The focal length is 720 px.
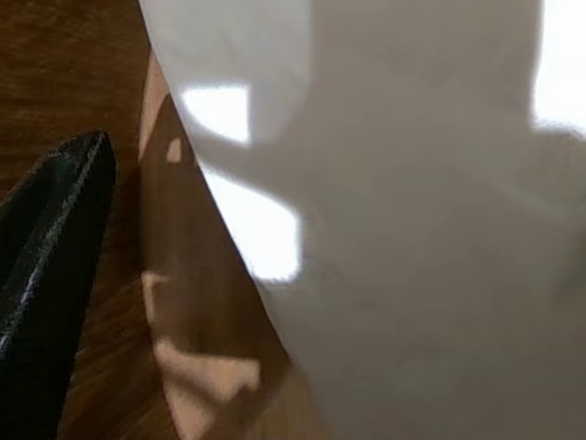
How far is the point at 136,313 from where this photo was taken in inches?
7.60

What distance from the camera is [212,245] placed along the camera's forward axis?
0.641ft

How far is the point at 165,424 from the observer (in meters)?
0.196

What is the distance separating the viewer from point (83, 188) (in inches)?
3.77

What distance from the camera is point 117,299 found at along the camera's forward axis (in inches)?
7.31

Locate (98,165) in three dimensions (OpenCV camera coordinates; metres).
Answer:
(-0.027, -0.008, 0.101)

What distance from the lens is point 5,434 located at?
0.076 meters

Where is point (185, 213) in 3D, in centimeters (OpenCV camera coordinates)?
(-2.9, -0.2, 19.5)

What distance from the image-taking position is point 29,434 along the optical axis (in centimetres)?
8.1

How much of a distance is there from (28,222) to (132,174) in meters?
0.100

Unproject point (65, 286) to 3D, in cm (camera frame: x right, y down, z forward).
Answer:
(-2.8, 0.8, 9.0)

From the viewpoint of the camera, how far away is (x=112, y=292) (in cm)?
18.4

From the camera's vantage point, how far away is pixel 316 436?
197mm
